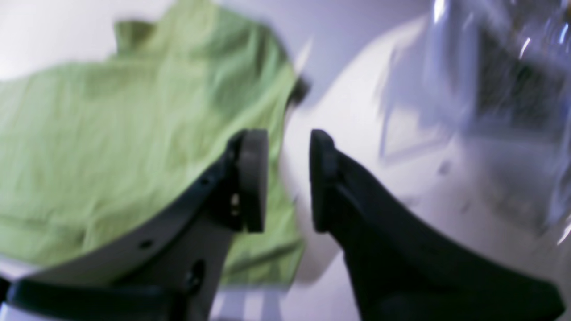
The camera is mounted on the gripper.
Query: Is the point at (326,176) nearer to the point the photo was taken from than the point at (283,257)?
A. No
B. Yes
Result: B
Query: The point at (84,130): less than 5 inches from camera?
A. No
B. Yes
Result: A
Query: Who's farther from the camera here, the point at (416,26) or the point at (540,156)?
A. the point at (540,156)
B. the point at (416,26)
Result: B
Query: Need depth of the point at (521,134) from the camera.
A. 9.0 inches
B. 6.0 inches
Result: A
Query: How far away from the viewer does the point at (555,171) sit?
A. 8.7 inches
B. 4.0 inches
C. 5.9 inches
D. 12.8 inches
Result: A
Query: For the log: distance between the point at (84,130) and the point at (416,26)?
A. 5.2 inches
B. 8.9 inches
C. 15.3 inches
Result: C
